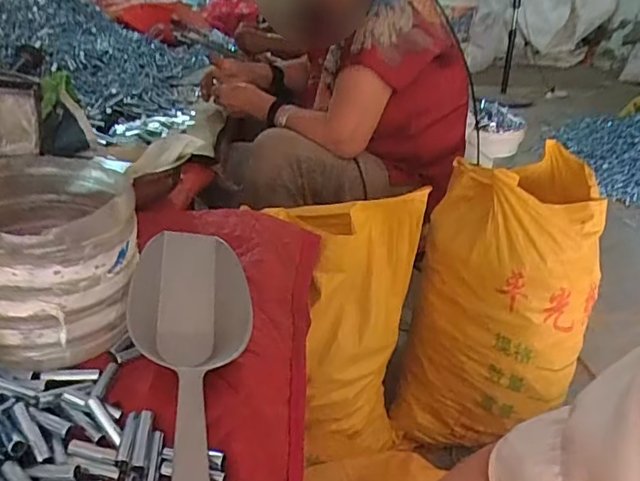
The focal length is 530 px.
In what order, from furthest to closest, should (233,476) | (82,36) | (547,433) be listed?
1. (82,36)
2. (233,476)
3. (547,433)

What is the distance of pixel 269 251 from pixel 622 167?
2012mm

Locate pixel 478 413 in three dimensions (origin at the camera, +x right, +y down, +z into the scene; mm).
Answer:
(275, 298, 918)

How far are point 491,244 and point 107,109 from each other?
2.379 feet

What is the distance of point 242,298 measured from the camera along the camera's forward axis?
1.723 feet

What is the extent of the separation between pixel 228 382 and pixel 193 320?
83 mm

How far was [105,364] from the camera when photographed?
462 millimetres

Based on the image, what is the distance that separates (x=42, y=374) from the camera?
44.2 centimetres

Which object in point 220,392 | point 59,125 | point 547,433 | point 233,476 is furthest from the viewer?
point 59,125

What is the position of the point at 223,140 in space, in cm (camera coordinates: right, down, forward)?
(-21.1, -21.8, 116.4)

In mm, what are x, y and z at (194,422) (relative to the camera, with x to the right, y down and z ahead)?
(-95, 137, 401)

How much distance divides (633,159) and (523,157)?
0.549 metres

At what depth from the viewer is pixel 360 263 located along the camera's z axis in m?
0.810

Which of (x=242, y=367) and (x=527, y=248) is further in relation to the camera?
(x=527, y=248)

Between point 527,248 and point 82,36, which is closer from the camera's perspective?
point 527,248

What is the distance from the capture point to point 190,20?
1.429 meters

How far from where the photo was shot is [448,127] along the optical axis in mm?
1158

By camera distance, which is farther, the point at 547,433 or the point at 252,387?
the point at 252,387

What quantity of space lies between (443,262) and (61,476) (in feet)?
2.203

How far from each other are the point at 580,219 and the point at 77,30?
42.72 inches

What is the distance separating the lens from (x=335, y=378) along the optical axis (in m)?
0.816

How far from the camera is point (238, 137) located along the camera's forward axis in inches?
44.84

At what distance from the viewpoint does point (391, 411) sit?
3.635 feet
